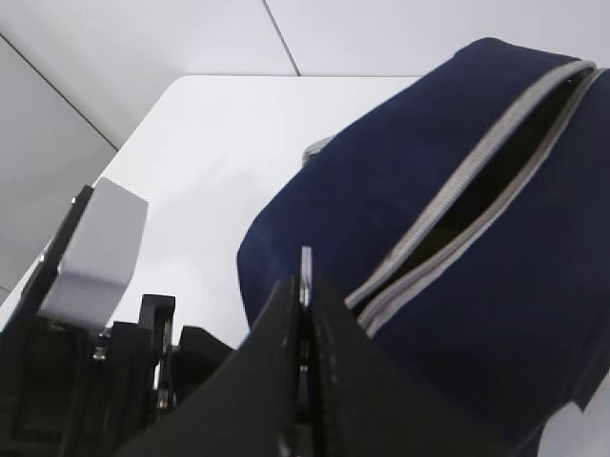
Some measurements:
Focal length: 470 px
dist the point at x=274, y=152 to the point at x=151, y=135?
1: 0.724m
2: 0.237m
3: 0.414m
4: 1.266m
-> 2: 0.237m
I want to know how far the point at x=37, y=54 is from the camera.
1: 0.874m
2: 1.687m
-> 1: 0.874m
Let me know the depth of the point at x=210, y=52.
1: 0.696m
2: 1.435m
3: 2.958m
-> 1: 0.696m
